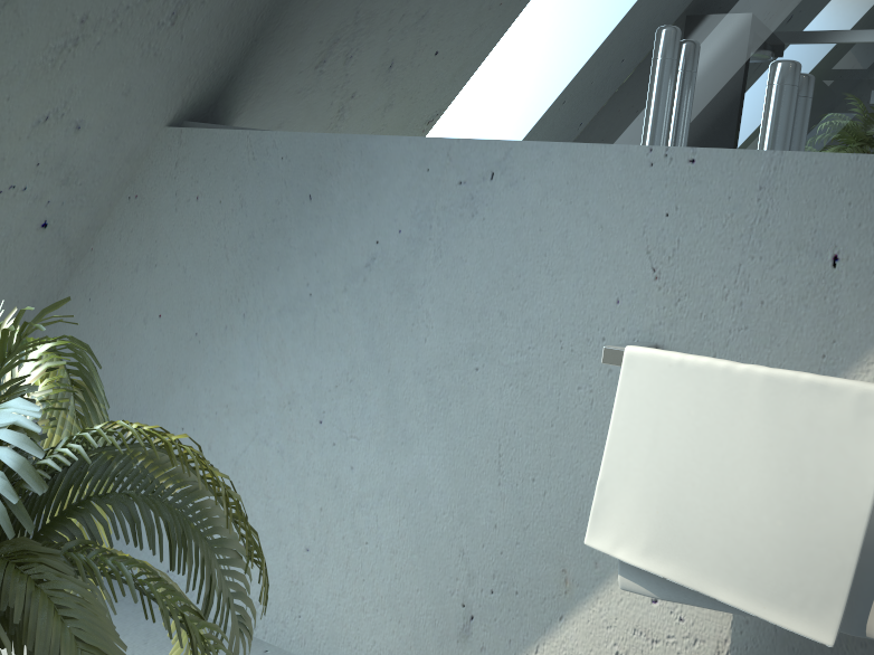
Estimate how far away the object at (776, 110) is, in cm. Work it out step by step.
Edges: (787, 59), (773, 150)
Physical size ≈ 16.4 cm
Size in the image = √((787 - 773)² + (150 - 59)²) = 92 px
Focal length ≈ 990 px
Distance from the camera = focal length · physical size / size in the image = 990 · 16.4 / 92 = 176.5 cm
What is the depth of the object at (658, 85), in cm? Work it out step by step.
Edges: (669, 25), (653, 146)
Physical size ≈ 23.0 cm
Size in the image = √((669 - 653)² + (146 - 25)²) = 122 px
Distance from the camera = focal length · physical size / size in the image = 990 · 23.0 / 122 = 186.6 cm
